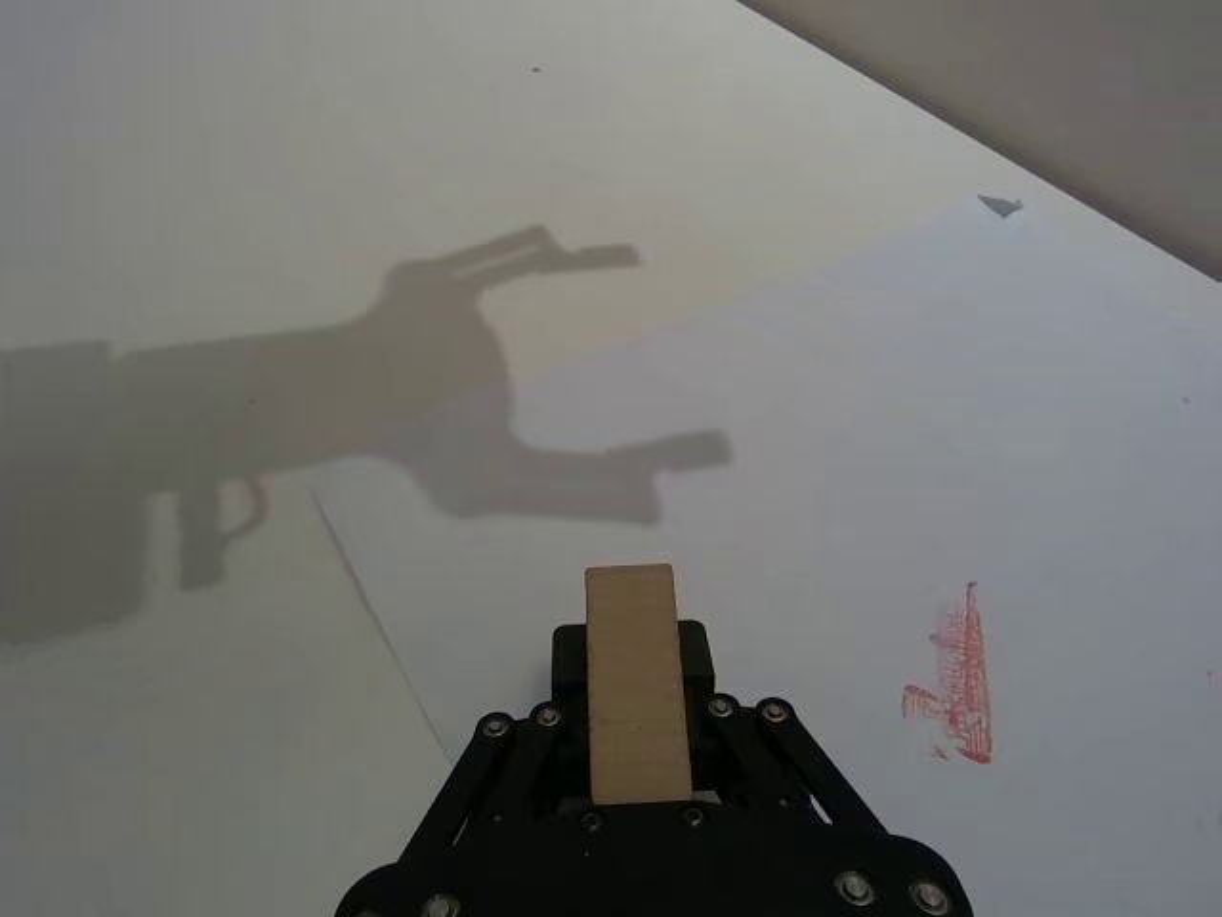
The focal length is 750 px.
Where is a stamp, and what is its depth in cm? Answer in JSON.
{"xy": [638, 679], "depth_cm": 14.1}
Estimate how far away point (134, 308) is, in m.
0.225
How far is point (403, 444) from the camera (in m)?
0.208
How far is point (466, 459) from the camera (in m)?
0.206
